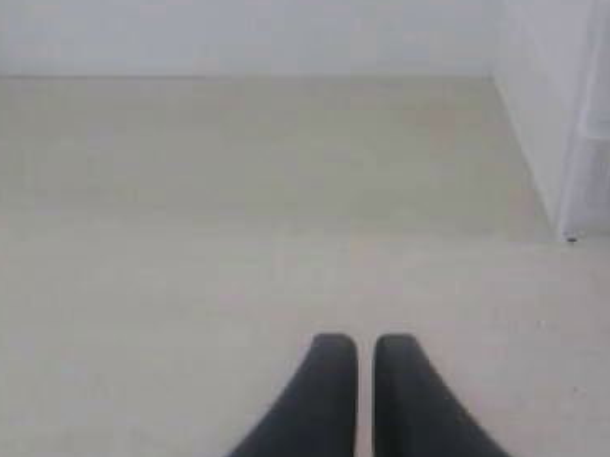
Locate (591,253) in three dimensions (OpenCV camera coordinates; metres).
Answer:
(0.168, 0.015, 0.464)

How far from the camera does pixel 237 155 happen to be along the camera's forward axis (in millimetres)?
577

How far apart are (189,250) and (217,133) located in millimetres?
152

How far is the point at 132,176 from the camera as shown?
55.6 cm

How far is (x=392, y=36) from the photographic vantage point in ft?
2.176

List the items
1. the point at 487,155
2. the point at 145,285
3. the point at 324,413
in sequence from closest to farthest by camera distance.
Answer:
the point at 324,413 < the point at 145,285 < the point at 487,155

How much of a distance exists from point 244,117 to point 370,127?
0.099 meters

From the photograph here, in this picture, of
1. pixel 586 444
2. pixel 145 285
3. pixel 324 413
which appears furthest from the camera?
pixel 145 285

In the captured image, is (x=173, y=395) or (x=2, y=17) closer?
(x=173, y=395)

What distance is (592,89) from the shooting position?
0.431 meters

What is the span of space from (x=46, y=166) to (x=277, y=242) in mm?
187

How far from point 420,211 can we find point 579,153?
106mm

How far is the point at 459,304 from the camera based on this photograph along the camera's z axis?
0.429m

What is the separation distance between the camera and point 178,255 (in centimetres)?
47.5

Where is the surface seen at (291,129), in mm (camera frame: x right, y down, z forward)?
(-10, -75, 609)

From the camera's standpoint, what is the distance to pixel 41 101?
660 mm

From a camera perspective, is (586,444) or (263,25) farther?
(263,25)

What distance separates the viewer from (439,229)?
491 millimetres

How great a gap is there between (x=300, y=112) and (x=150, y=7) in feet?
0.486

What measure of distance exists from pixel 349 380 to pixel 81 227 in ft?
1.415

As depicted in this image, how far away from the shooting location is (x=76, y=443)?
0.362 meters

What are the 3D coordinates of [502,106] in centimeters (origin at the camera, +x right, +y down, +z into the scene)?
(15.8, -9.8, 63.5)
